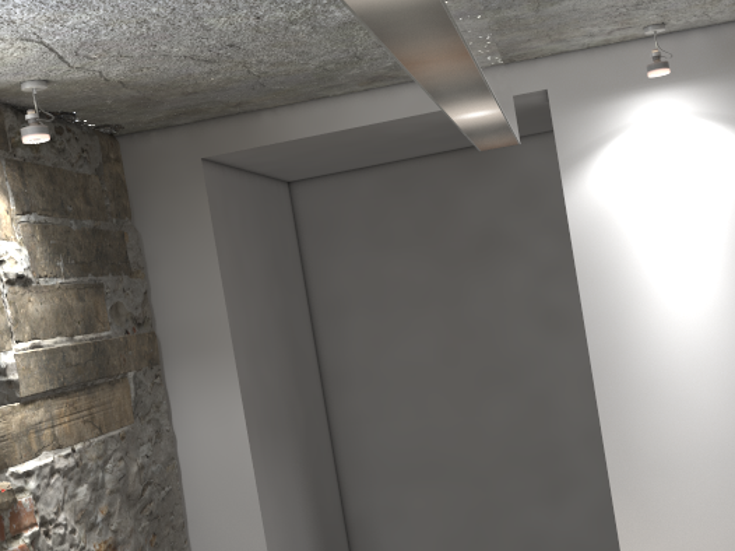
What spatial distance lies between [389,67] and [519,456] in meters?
2.34

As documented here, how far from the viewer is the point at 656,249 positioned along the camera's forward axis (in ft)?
14.3

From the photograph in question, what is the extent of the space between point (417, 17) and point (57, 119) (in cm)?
327

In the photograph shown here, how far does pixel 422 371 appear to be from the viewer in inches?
231

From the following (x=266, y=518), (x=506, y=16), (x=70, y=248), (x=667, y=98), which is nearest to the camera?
(x=506, y=16)

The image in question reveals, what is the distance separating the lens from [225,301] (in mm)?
4633

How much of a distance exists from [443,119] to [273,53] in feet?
4.00

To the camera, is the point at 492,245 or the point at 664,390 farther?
the point at 492,245

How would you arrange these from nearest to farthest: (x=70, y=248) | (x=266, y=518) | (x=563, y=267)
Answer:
(x=70, y=248)
(x=266, y=518)
(x=563, y=267)

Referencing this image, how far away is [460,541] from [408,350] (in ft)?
3.11

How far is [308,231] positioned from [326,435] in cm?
98

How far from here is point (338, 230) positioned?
594cm

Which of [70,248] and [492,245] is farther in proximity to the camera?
[492,245]

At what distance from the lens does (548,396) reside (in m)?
5.77

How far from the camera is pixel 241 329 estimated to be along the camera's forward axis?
4.77 meters

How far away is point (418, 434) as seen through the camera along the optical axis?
5884mm

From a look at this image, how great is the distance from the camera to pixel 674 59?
4.34 m

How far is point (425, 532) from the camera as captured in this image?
588 centimetres

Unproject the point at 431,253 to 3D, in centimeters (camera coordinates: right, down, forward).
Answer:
(30, -10, 587)

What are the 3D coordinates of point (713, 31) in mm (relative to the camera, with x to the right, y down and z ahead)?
(1206, -849, 4314)

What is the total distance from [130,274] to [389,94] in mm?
1136

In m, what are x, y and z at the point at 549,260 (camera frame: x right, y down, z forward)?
(0.85, -0.07, 5.77)
